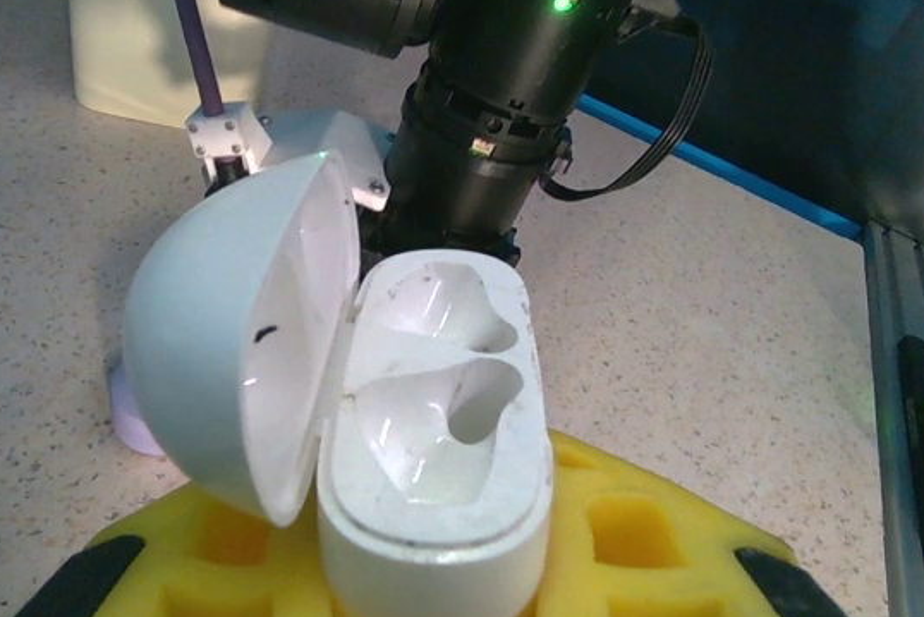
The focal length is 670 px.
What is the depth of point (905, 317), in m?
0.51
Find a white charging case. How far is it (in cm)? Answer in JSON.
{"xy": [280, 373], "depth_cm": 5.6}
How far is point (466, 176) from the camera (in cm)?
23.5
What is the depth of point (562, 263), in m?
0.44
